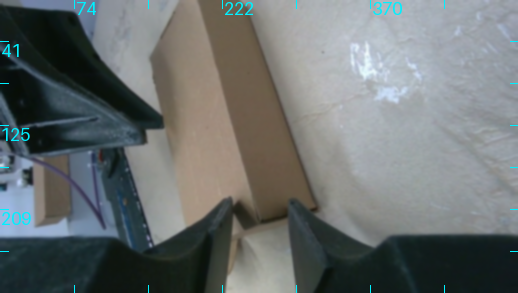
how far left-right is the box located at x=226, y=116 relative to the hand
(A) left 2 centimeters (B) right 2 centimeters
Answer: A
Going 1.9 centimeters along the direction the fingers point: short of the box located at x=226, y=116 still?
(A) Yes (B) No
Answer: A
